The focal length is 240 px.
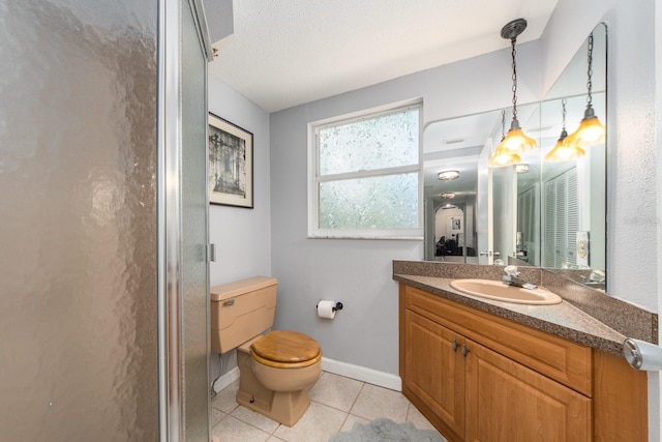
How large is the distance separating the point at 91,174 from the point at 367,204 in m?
1.72

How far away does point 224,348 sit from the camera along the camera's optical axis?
1.51m

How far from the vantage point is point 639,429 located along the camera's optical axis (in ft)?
2.14

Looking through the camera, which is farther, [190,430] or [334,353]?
[334,353]

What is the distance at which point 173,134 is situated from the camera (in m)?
0.60

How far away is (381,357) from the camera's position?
70.5 inches

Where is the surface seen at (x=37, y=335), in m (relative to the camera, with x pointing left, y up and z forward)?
(0.44, -0.17, 0.36)

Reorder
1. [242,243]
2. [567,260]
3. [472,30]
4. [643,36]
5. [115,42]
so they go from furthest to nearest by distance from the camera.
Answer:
[242,243] → [472,30] → [567,260] → [643,36] → [115,42]

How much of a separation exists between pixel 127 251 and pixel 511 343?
1.32 metres

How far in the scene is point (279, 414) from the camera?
4.71ft

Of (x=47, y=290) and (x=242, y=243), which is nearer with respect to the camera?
(x=47, y=290)

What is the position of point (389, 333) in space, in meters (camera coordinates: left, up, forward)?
(-0.43, -0.82, 1.77)

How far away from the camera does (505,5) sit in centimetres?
120

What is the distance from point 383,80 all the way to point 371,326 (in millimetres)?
1843

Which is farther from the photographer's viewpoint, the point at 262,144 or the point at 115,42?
the point at 262,144

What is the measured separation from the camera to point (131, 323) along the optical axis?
50 cm

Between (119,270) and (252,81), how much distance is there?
1.74 meters

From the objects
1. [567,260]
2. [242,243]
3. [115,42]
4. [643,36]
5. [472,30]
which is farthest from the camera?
[242,243]

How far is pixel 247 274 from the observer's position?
1962mm

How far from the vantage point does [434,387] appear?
1380 millimetres

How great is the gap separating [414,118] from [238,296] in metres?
1.79

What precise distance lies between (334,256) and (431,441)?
1.22m

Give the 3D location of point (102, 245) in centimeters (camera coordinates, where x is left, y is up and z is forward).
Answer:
(42, -5, 45)
